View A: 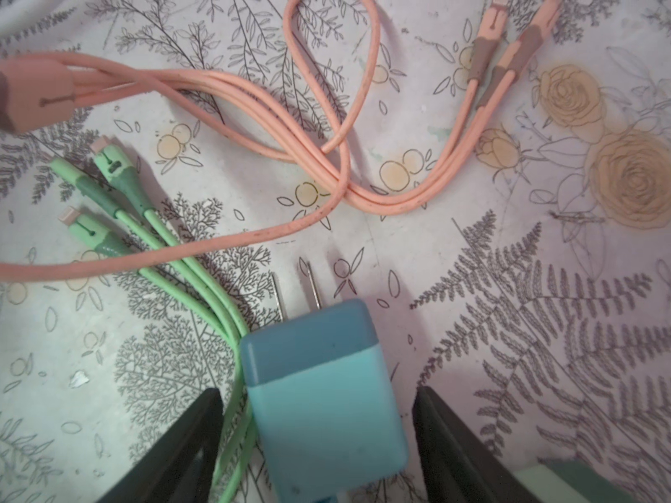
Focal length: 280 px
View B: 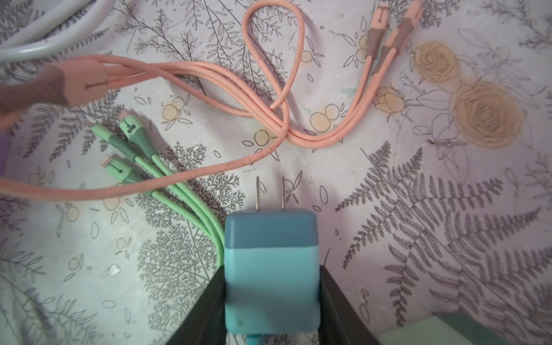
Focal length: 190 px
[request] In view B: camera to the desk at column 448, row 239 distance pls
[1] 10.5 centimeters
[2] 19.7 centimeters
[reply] 1
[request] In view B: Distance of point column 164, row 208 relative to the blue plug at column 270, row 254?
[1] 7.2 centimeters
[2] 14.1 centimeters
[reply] 1
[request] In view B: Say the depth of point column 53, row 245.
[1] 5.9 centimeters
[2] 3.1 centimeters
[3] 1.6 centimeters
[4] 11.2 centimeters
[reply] 4
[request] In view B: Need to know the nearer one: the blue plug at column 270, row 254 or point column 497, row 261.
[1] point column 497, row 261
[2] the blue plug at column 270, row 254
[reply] 2
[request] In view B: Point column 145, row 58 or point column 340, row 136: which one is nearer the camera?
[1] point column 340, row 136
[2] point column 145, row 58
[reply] 1
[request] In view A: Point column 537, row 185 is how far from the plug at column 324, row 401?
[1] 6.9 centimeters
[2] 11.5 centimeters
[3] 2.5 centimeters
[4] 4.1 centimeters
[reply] 2
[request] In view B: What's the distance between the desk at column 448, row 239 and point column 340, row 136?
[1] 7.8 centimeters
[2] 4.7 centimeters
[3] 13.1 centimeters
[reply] 1
